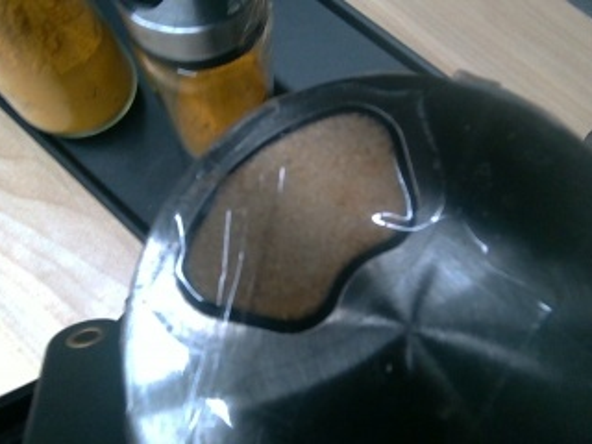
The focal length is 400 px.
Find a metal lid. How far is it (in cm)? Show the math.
Position in the image: (187, 32)
Edge pixels: (128, 31), (256, 31)
Apparent size = 256 − 128 = 128 px
True size ≈ 5.3 cm
Depth = focal length × true size / apparent size = 400 × 5.3 / 128 = 16.6 cm
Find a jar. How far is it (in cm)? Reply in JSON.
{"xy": [41, 47], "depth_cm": 20.1}
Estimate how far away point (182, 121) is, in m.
0.219
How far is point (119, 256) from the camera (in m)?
0.257
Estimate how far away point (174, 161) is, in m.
0.271
